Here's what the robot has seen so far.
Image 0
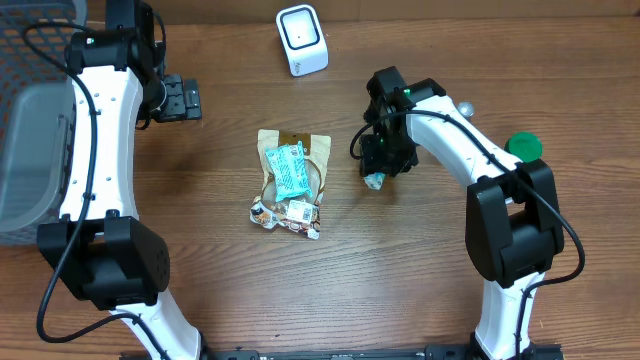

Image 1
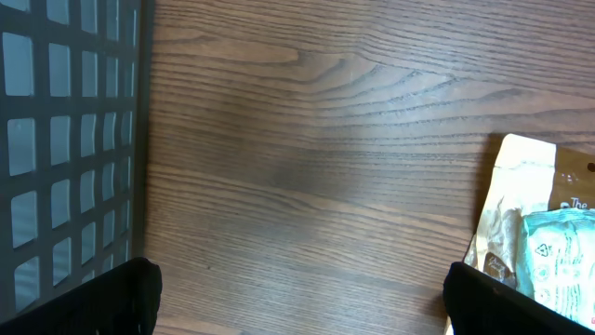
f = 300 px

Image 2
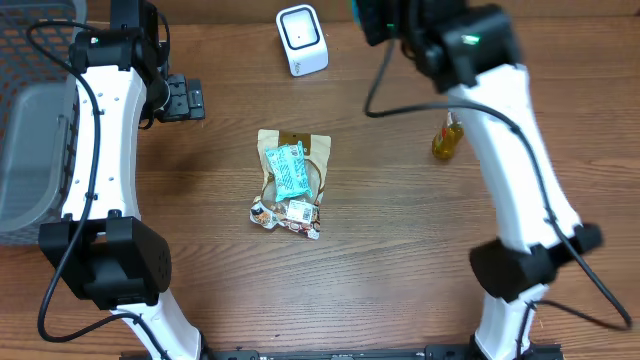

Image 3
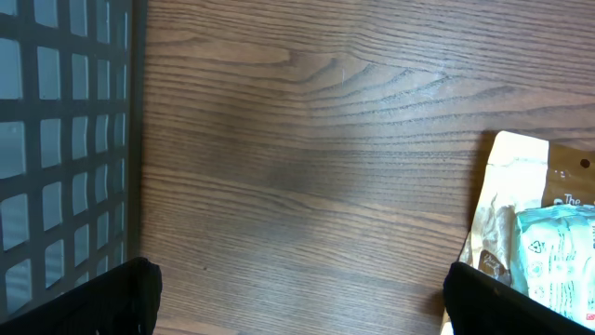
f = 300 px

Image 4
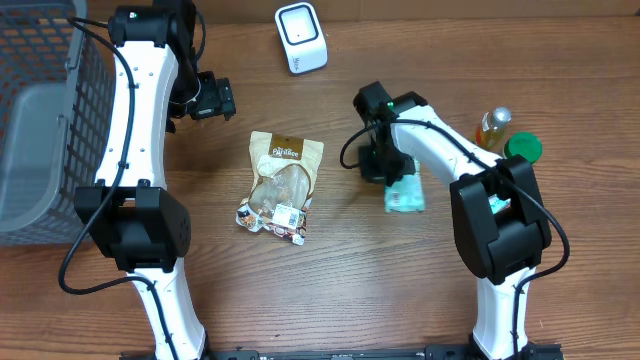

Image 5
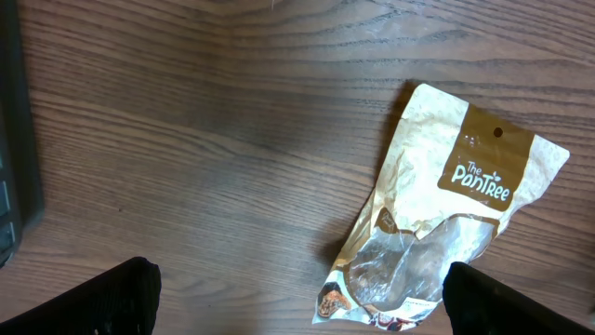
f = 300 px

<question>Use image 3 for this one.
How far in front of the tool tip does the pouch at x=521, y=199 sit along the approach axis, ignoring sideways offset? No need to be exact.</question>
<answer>5 in</answer>
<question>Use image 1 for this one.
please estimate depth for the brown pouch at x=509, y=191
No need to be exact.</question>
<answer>9 in</answer>
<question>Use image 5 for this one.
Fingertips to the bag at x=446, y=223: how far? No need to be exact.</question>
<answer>8 in</answer>
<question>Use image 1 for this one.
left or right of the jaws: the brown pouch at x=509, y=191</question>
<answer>right</answer>
